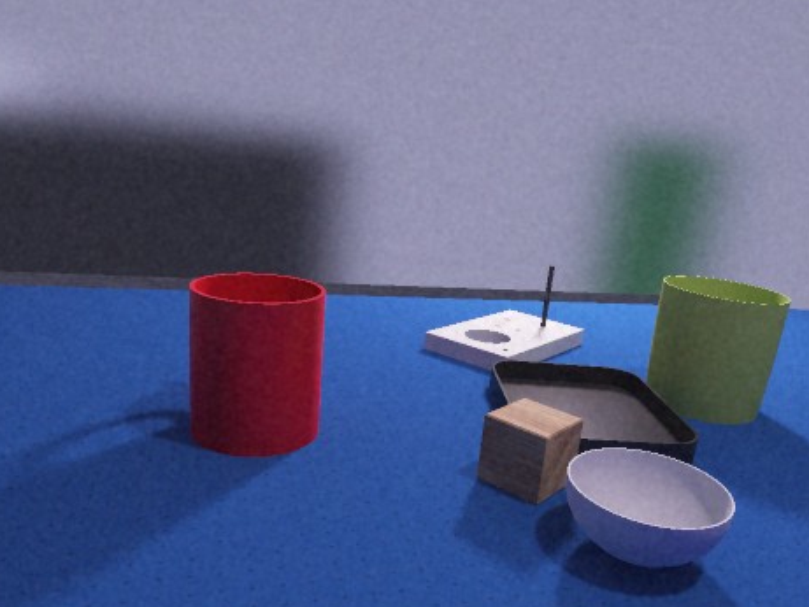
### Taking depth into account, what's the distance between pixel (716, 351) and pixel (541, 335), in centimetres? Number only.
20.8

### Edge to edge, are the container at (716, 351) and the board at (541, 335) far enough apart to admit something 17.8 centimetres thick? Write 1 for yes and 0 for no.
0

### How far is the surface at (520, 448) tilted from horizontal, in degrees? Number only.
90

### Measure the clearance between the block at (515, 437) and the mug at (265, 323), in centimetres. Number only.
11.8

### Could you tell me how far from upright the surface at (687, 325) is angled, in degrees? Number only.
1

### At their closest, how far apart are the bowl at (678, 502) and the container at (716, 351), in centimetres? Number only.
19.2

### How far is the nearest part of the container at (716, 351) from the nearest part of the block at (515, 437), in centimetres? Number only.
18.7

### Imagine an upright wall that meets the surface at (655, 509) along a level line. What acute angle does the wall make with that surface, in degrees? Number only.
47

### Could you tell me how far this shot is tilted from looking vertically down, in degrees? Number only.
76

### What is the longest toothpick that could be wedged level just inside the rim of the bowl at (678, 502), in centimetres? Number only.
8.7

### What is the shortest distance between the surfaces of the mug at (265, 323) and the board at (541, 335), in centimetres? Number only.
20.9

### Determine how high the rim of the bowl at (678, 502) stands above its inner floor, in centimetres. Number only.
3.9

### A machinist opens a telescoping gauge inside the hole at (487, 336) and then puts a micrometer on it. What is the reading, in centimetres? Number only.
5.0

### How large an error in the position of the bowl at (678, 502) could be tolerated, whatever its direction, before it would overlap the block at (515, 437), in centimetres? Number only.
1.9

